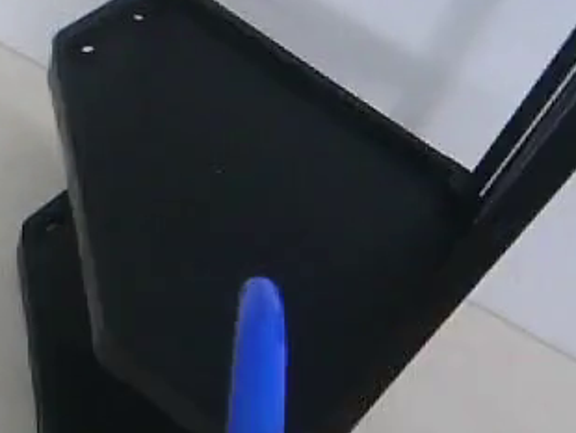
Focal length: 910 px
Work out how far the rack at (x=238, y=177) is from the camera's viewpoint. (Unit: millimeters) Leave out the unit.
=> 466
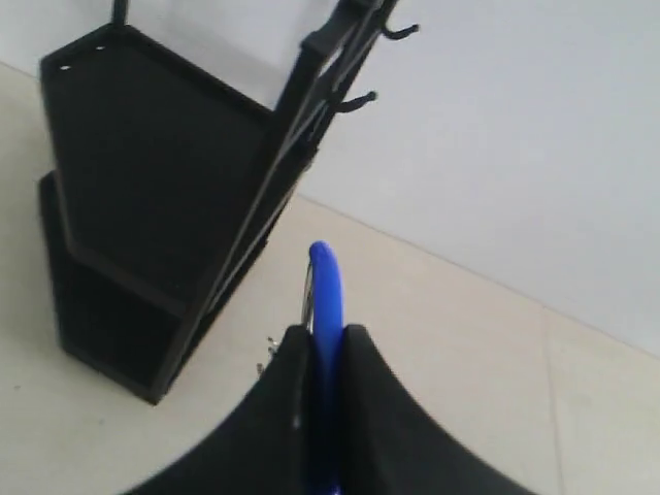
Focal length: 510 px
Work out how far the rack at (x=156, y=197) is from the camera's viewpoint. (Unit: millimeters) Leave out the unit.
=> 396
